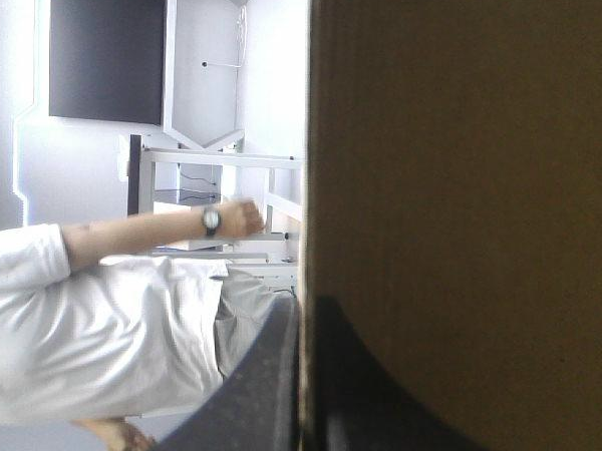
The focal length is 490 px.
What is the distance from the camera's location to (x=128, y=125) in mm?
4707

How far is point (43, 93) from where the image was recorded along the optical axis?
14.907 feet

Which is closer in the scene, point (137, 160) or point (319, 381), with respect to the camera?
point (319, 381)

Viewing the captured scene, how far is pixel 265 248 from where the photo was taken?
320.2cm

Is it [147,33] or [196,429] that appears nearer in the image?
[196,429]

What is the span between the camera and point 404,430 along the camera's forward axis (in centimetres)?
6.7

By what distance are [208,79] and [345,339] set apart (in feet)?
16.242

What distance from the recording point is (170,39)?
4658mm

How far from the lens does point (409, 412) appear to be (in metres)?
0.072

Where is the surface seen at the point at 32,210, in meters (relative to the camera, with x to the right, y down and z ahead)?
(-2.487, -0.138, 4.643)

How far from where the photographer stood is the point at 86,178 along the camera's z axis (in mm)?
4672

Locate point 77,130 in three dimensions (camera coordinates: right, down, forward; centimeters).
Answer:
(-207.0, -88.3, 460.0)

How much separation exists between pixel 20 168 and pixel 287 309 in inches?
204.01

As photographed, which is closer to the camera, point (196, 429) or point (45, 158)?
point (196, 429)

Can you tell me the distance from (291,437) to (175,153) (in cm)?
233.0

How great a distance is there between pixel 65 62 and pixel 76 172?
3.333 feet

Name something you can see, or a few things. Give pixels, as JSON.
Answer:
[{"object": "board", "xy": [467, 186]}]

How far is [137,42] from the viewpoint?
463.2cm
